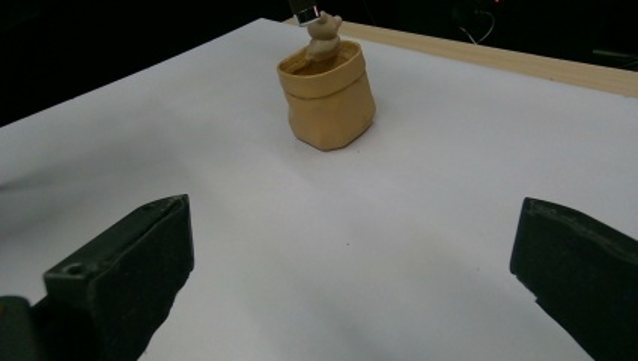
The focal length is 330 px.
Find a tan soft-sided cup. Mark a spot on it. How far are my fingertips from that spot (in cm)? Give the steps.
Where the fingertips would meet: pixel (344, 199), depth ≈ 11.2 cm
Tan soft-sided cup: pixel (327, 86), depth ≈ 26.5 cm
Ahead = object depth − fingertip depth = 26.5 − 11.2 = 15.3 cm
Right of the fingertips ≈ -0.2 cm
Down from the fingertips ≈ -8.3 cm
Total distance = √(ahead² + right² + down²) = √(15.3² + (-0.2)² + (-8.3)²) = 17.4 cm
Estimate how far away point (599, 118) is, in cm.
27.9
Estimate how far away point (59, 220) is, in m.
0.31
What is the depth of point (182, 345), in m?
0.20
